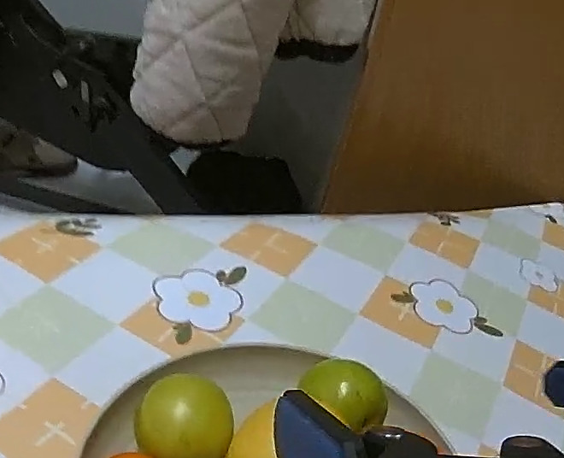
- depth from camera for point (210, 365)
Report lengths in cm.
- ~33.0 cm.
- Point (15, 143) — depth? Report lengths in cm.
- ~130.8 cm.
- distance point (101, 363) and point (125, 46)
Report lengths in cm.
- ~75.2 cm.
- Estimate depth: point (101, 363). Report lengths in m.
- ~0.341 m.
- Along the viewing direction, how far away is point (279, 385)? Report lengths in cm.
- ~34.4 cm.
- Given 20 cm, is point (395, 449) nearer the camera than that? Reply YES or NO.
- YES.
